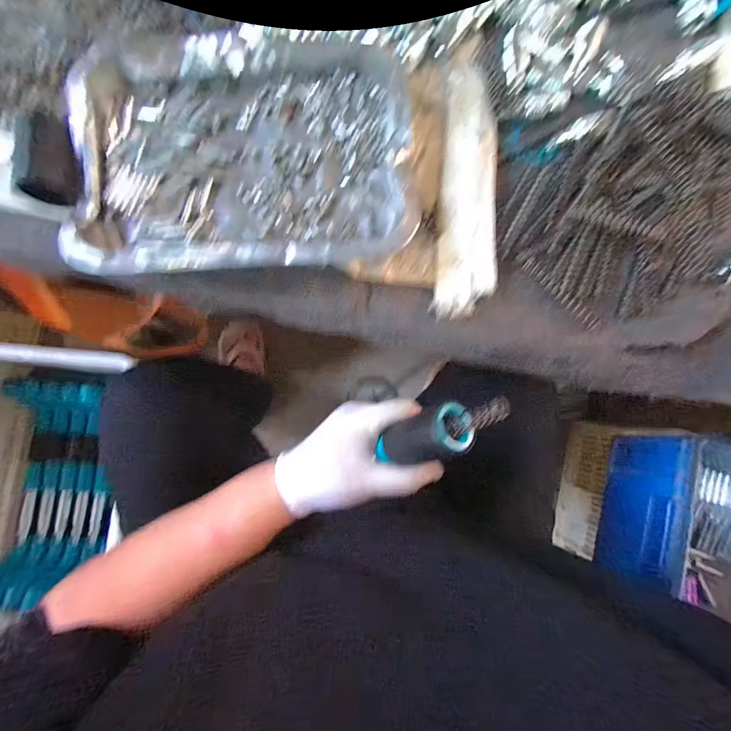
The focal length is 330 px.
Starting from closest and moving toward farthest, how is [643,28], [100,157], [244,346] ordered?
[100,157]
[643,28]
[244,346]

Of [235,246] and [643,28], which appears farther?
[643,28]

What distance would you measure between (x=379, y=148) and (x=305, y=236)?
9.4 centimetres

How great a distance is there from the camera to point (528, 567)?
0.905 feet

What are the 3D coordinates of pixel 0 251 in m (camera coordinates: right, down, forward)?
(-0.322, -0.101, 0.293)

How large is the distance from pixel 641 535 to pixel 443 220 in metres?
0.510

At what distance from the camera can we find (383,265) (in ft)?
0.880

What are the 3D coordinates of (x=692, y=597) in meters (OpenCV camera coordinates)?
(0.550, 0.391, 0.560)

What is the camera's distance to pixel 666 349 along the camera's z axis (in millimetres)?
255

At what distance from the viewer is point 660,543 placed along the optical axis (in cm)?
43.5

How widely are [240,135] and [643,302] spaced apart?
1.171 feet

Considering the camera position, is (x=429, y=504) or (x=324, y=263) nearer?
(x=324, y=263)

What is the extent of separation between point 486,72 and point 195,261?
0.291m

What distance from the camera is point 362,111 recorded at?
27.1 centimetres

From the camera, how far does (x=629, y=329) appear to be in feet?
0.857

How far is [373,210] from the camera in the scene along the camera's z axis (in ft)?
0.858

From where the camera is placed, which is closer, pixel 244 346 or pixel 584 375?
pixel 584 375

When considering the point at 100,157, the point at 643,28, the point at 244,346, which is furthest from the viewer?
the point at 244,346

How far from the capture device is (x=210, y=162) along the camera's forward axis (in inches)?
10.74

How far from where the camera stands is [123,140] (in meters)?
0.264

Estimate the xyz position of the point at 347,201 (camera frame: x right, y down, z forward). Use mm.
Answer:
(-14, -131, 266)

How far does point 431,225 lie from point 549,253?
9.7 centimetres

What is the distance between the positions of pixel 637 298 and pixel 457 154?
187mm
